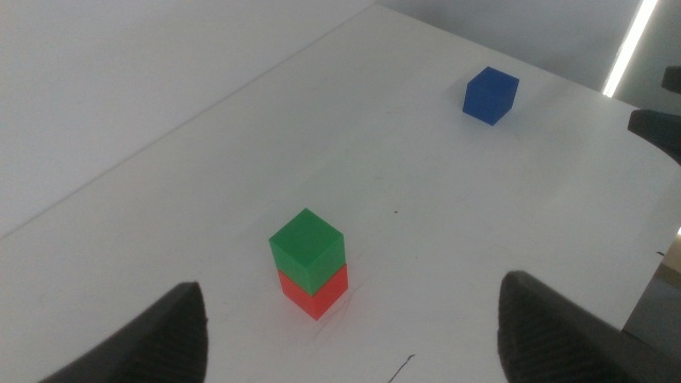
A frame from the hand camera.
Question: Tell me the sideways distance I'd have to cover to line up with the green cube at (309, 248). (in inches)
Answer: Left: 1.3 in.

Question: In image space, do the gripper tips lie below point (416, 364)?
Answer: No.

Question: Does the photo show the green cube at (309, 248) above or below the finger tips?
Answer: Above.

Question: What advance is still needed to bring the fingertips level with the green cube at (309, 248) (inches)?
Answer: 11.6 in.

